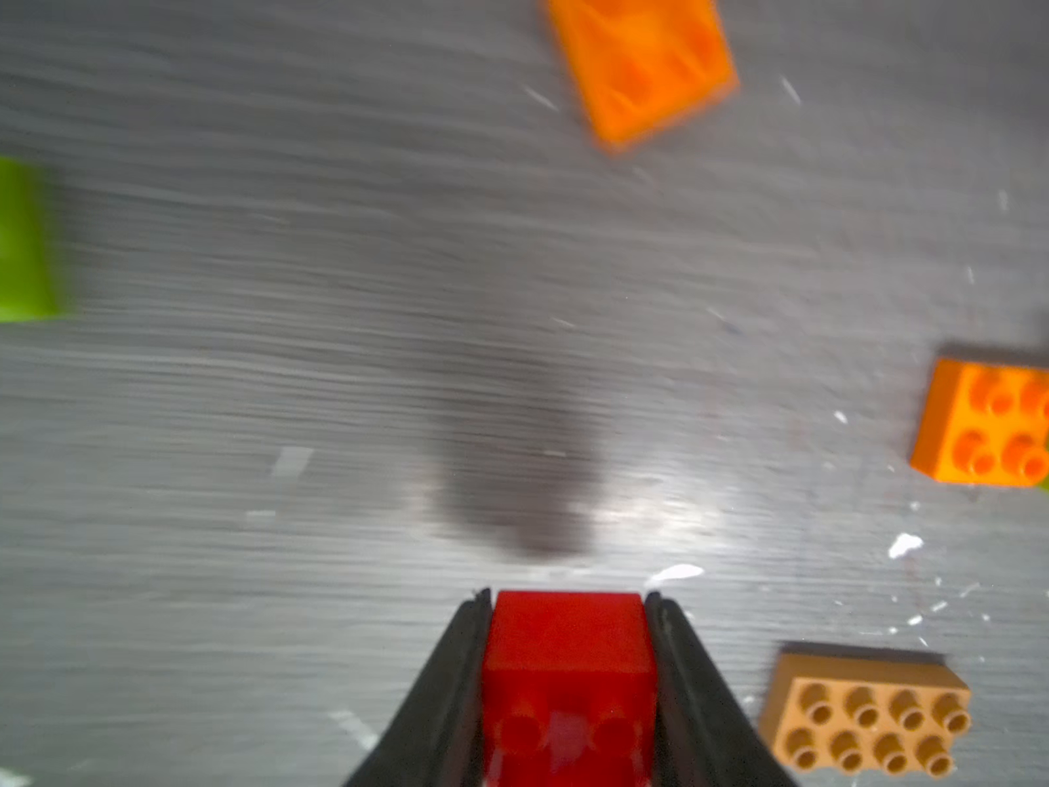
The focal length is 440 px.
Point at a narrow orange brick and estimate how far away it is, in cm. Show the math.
Position in the image: (991, 408)
Opposite edges: (985, 484), (999, 365)
Apparent size = √((999 - 985)² + (484 - 365)²) = 120 px
Actual size ≈ 3.1 cm
Distance = focal length × actual size / apparent size = 440 × 3.1 / 120 = 11.4 cm
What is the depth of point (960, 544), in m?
0.140
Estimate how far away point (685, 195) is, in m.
0.109
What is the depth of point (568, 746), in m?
0.069
